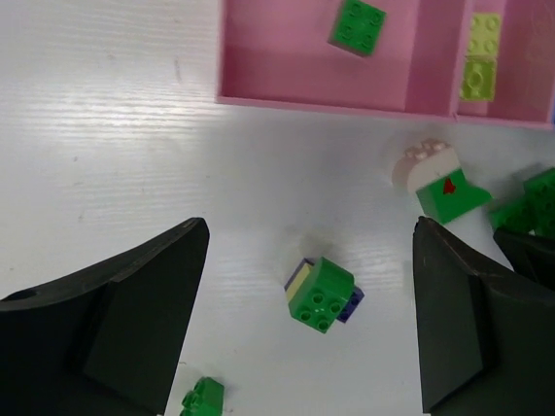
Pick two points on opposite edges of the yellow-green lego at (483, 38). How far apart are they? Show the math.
Actual span ≈ 3.2 cm
Opposite edges: (482, 56), (487, 12)
Span in the image = √((487 − 482)² + (56 − 12)²) = 44 px
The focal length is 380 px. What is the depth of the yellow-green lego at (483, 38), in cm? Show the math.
Depth = focal length × actual span / span in the image = 380 × 3.2 / 44 = 27.6 cm
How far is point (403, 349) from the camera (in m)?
0.362
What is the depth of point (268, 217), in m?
0.312
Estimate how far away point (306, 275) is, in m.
0.299
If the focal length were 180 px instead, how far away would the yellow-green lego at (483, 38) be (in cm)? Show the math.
Depth = focal length × actual span / span in the image = 180 × 3.2 / 44 = 13.1 cm
